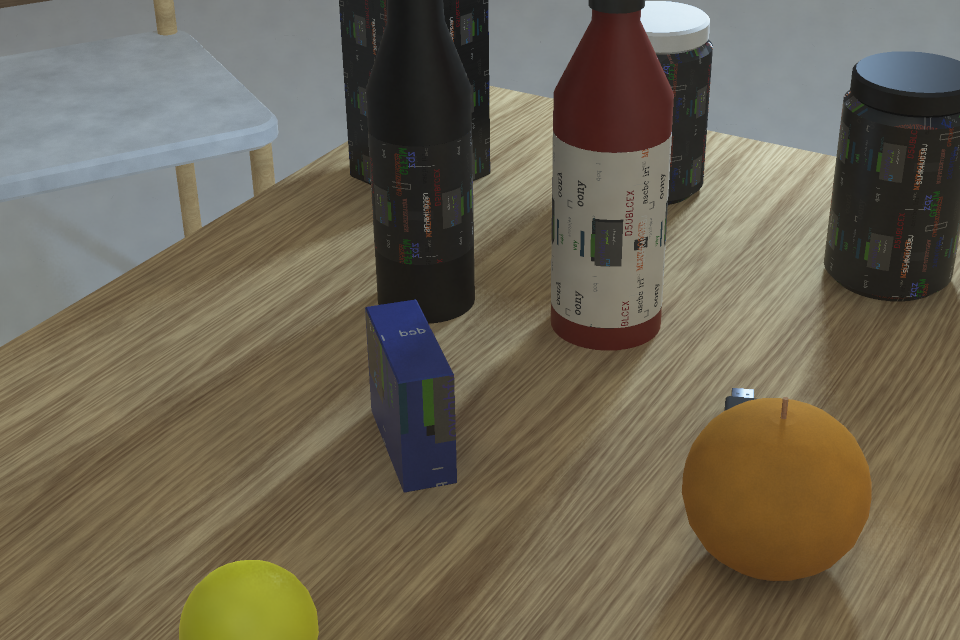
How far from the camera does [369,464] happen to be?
0.738 meters

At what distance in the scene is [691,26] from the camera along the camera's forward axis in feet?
3.085

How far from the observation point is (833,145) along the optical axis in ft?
9.224

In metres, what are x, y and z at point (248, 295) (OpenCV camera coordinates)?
(-0.144, -0.015, 0.894)

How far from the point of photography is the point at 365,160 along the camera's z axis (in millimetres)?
1024

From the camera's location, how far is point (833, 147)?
2.803 m

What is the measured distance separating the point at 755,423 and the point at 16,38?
3138 millimetres

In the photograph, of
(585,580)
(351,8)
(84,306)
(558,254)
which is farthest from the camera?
(351,8)

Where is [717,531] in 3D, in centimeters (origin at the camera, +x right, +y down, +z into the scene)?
(10.4, 9.2, 62.8)

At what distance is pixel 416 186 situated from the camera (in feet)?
2.673

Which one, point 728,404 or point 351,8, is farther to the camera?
point 351,8

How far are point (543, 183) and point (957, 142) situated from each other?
30.9cm

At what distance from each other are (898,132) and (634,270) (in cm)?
17.1

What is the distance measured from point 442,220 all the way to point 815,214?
0.293m

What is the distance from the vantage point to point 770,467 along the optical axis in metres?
0.614

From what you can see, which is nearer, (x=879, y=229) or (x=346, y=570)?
(x=346, y=570)

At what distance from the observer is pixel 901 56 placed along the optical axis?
858 mm
